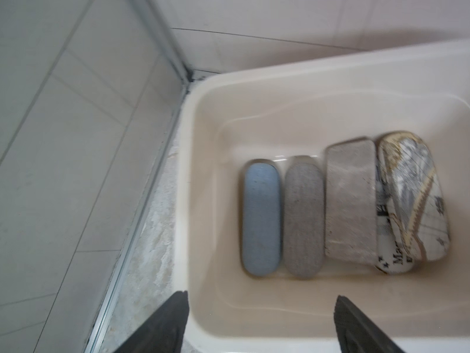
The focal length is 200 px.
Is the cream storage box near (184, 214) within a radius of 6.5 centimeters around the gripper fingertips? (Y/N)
N
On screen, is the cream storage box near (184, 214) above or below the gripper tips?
above
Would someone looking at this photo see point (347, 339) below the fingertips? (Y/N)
Y
